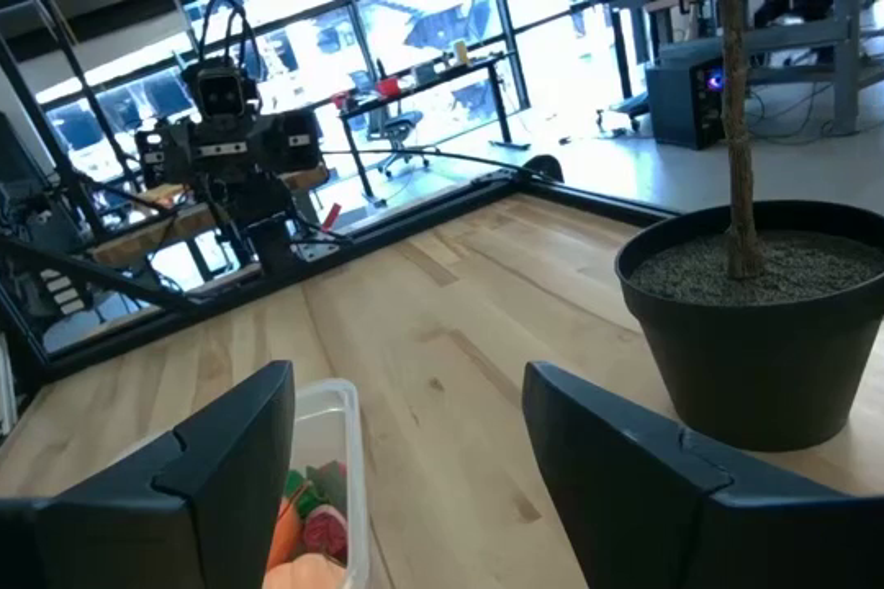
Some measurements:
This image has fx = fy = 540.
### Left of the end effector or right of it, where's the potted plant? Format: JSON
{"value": "right"}

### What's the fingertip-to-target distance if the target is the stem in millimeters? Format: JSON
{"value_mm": 235}

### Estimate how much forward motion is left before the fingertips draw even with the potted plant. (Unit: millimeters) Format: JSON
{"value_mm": 109}

